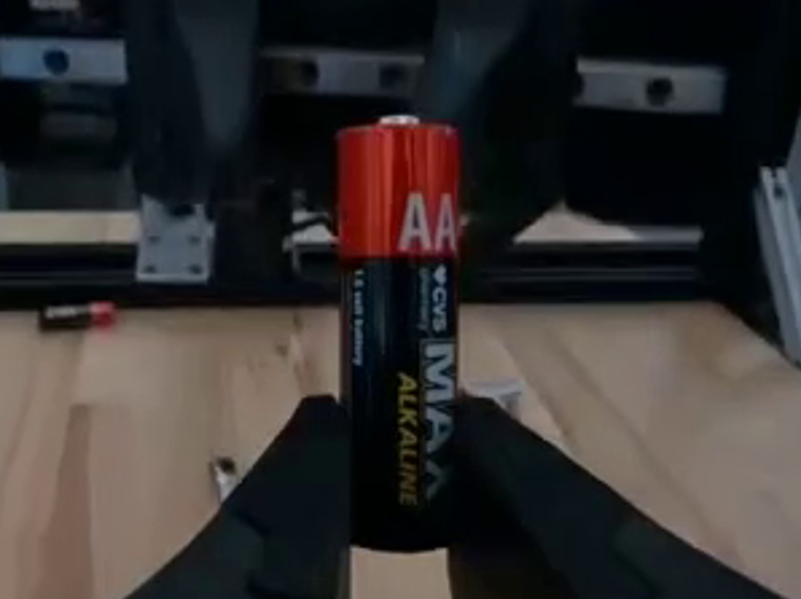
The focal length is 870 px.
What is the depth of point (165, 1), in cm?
18.2
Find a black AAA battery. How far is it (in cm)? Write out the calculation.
Location: (388, 307)
Opposite edges: (399, 116), (399, 549)
Span in the image = 549 − 116 = 433 px
Physical span ≈ 4.6 cm
Depth = focal length × physical span ÷ span in the image = 870 × 4.6 ÷ 433 = 9.2 cm
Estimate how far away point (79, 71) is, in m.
0.211
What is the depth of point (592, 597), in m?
0.061
